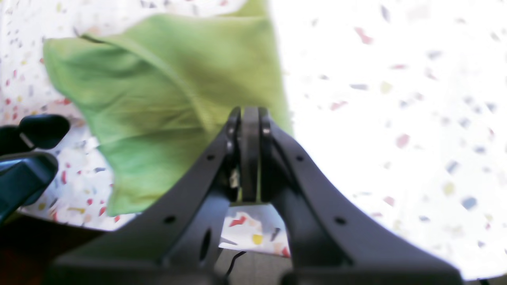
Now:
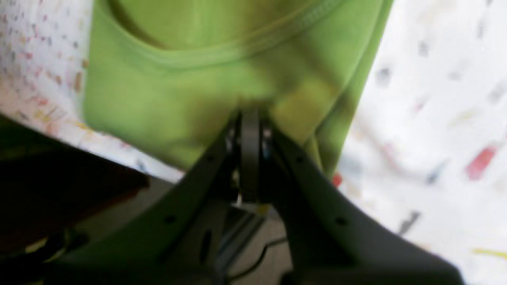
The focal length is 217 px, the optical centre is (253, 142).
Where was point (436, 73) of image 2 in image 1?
hidden
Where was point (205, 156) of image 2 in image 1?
on the gripper
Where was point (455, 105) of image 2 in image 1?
hidden
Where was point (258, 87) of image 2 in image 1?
hidden
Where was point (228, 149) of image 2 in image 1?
on the gripper
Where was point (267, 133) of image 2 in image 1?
on the gripper
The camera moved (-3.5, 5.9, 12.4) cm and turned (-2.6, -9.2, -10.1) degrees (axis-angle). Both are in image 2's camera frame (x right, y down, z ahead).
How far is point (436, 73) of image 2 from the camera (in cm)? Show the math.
Match in image 1: hidden, so can't triangulate
Depth by eye ~ 10.0 cm
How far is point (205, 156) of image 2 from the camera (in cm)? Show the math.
Match in image 1: it moves with the camera, so can't triangulate
Depth by eye ~ 8.6 cm
